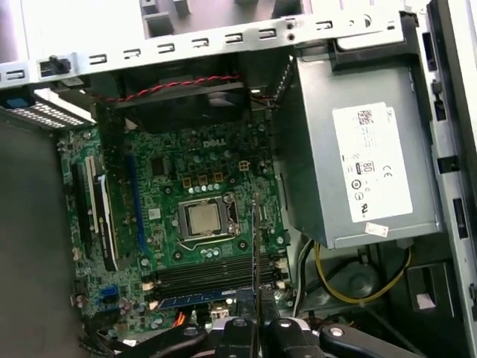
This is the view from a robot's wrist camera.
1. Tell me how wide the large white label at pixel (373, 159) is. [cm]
4.2cm wide.
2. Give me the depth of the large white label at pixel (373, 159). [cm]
Estimated at 20.1cm.
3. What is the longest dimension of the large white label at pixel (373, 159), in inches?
That's around 3.1in.
